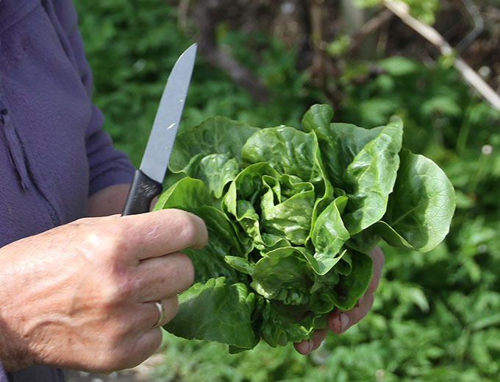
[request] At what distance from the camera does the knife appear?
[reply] About 55.9 cm.
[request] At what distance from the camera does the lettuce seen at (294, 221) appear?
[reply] About 60.0 cm.
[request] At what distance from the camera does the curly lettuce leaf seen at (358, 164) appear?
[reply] About 61.8 cm.
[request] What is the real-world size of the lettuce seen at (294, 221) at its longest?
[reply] That's around 23.5 cm.
